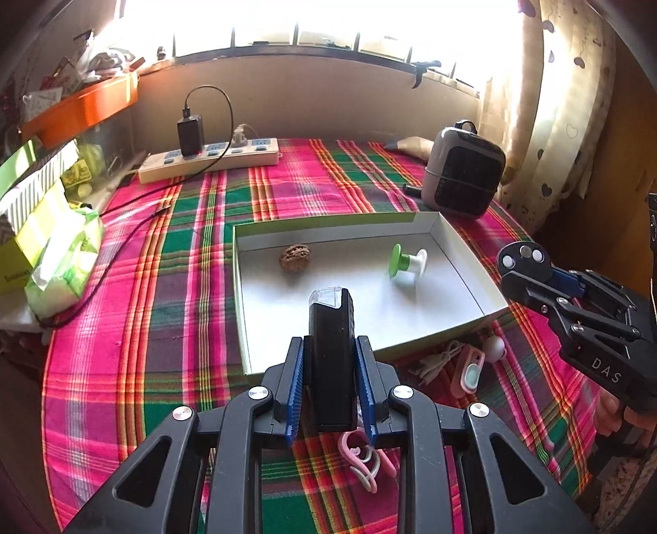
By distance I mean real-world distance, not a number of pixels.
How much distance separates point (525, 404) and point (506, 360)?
0.174ft

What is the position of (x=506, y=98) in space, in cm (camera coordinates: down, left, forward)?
(-42.3, -41.6, 36.5)

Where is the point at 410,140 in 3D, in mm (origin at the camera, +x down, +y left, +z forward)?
(-311, -183, 484)

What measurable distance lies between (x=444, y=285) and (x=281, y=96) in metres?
0.516

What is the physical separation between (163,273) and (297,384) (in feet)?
0.693

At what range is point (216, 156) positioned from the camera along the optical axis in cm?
34.8

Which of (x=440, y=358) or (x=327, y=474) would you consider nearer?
(x=327, y=474)

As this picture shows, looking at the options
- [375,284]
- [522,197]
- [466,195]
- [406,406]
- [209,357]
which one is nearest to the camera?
[406,406]

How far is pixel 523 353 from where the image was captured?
0.209 metres

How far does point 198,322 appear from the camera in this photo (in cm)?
19.4

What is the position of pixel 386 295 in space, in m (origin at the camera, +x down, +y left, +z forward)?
(0.015, -0.055, 0.236)

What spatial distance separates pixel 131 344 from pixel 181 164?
305mm

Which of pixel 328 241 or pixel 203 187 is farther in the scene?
pixel 203 187

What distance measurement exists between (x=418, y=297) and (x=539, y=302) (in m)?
0.130

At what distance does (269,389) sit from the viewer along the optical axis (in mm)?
79

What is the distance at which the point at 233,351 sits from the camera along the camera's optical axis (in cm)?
18.3

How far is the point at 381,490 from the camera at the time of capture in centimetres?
12.7

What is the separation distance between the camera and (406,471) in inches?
1.82

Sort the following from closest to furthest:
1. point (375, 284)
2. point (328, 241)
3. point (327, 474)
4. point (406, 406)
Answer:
point (406, 406) < point (327, 474) < point (375, 284) < point (328, 241)

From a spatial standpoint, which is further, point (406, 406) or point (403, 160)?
point (403, 160)

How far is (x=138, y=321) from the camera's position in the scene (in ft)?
0.601

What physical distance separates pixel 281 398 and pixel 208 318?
15.1 centimetres

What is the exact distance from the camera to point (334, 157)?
437 millimetres
